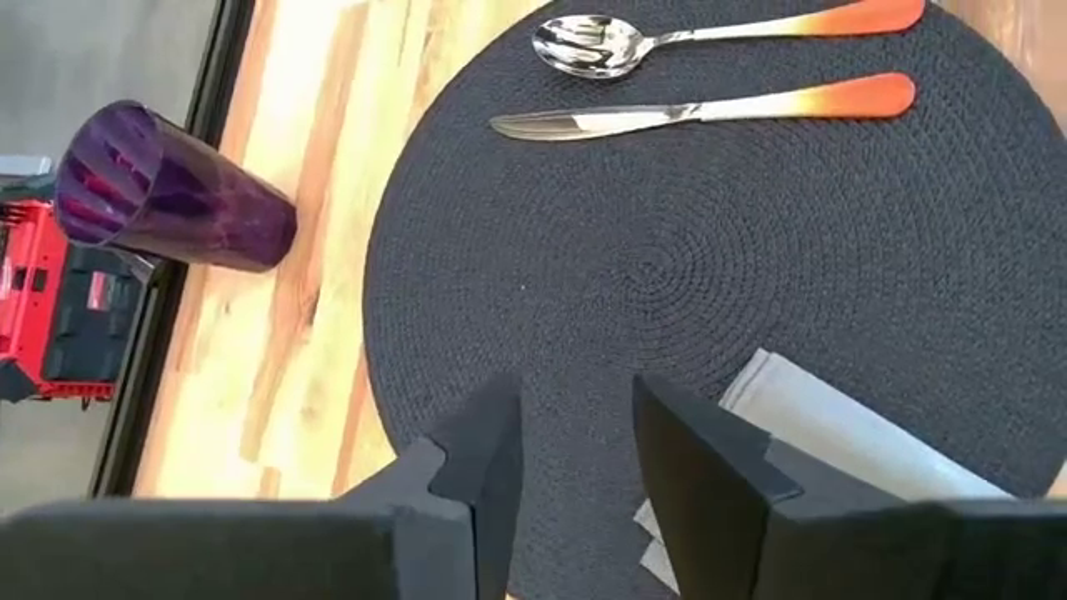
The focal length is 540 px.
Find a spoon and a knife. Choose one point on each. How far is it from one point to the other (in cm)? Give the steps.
Spoon: at (594, 47), depth ≈ 31.5 cm
Knife: at (876, 97), depth ≈ 27.2 cm
Difference across the image ≈ 14.6 cm
Depth difference = 31.5 - 27.2 = 4.3 cm
Straight-line distance = sqrt(difference across the image^2 + depth difference^2) = sqrt(14.6^2 + 4.3^2) = 15.2 cm
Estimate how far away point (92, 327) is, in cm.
127.0
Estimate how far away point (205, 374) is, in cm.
41.2
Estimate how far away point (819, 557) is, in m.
0.05
